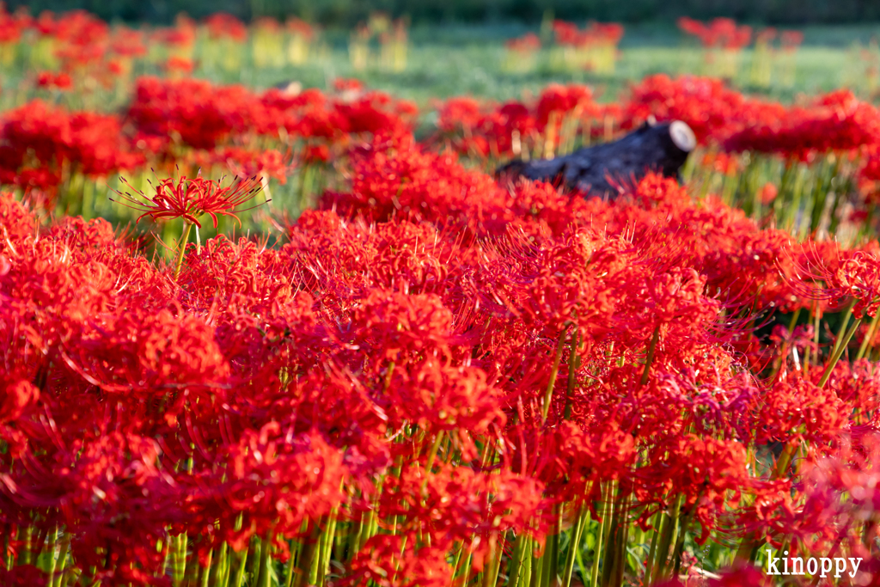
The dark fallen log at (614,159) or the single red spider lily bloom at (191,198): which one is nearer the camera? single red spider lily bloom
Tell me the distance from the camera to the green stalk at (553,376). In feet, please. Leave out the unit. 3.7
how far away is the green flower stem at (839,352) from the camera in this shot
In feet, please. Leave out the unit. 4.1
depth from camera for point (579,272)
In feet, please. Leave out the unit. 3.6
Estimate how far from the lens point (879,287) is. In feet, please. Leave out the unit. 4.0
At what distance from the camera does point (218,251) appear, in feet? Leave out the unit. 4.3
